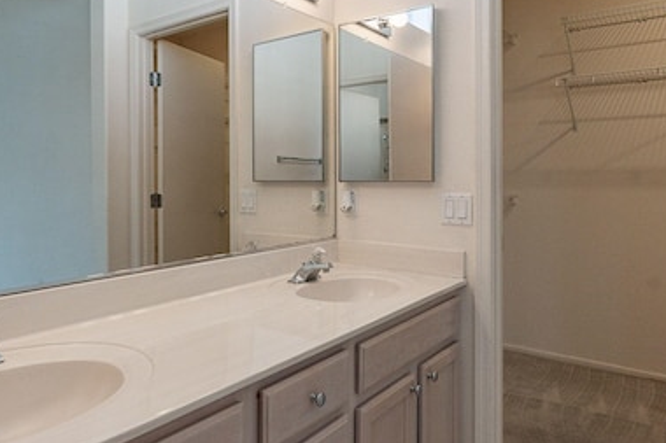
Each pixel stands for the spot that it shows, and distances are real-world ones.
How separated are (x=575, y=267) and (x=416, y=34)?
205cm

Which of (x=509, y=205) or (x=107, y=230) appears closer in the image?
(x=107, y=230)

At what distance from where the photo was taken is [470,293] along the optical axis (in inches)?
76.1

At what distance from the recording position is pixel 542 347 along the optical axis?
3500 mm

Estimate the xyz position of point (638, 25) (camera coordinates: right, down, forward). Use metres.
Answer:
(1.70, -1.12, 3.03)

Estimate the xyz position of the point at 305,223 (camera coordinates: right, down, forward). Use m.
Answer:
(-0.12, 0.00, 2.12)

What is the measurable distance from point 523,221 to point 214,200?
7.79 feet

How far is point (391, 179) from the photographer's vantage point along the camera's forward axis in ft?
6.76

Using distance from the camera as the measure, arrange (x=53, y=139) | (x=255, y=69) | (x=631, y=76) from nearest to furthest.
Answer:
1. (x=53, y=139)
2. (x=255, y=69)
3. (x=631, y=76)

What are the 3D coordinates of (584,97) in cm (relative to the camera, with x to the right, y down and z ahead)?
(148, -76, 321)

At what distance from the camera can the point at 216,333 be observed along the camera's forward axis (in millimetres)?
1229

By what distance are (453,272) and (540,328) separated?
1.82m

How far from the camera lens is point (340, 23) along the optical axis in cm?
218

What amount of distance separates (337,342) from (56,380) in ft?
2.01

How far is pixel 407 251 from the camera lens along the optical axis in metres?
2.05

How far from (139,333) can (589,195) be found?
2.87m

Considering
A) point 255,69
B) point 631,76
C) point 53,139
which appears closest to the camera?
point 53,139

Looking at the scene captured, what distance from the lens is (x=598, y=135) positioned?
10.5 ft

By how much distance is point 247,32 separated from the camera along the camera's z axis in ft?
5.98

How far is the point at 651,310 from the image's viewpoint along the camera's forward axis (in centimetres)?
315

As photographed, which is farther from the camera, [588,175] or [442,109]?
[588,175]

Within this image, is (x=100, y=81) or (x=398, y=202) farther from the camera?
(x=398, y=202)

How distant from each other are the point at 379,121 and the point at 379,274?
2.01ft
